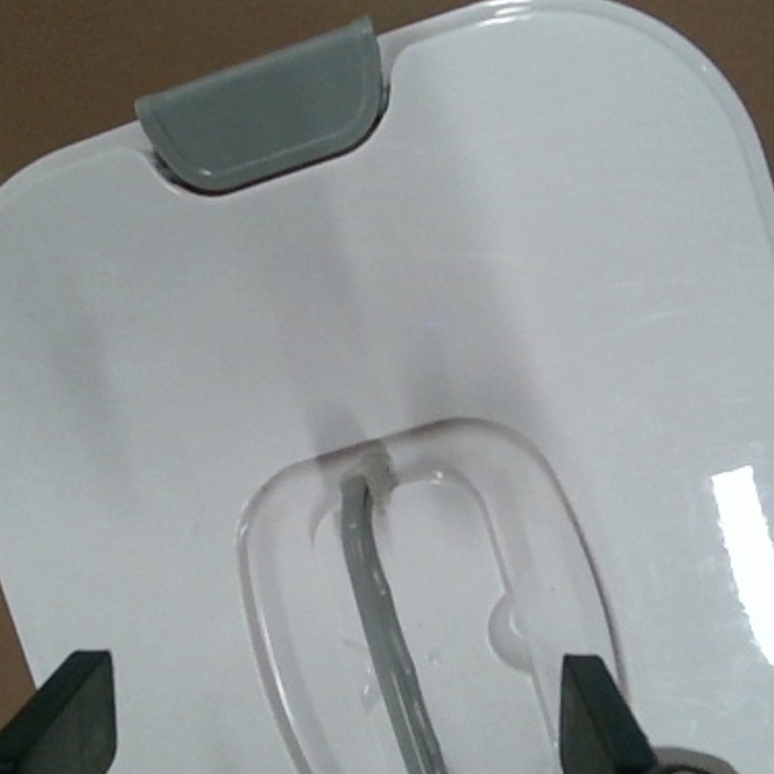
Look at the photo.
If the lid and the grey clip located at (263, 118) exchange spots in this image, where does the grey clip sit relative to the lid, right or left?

right

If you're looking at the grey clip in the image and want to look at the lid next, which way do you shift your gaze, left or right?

right

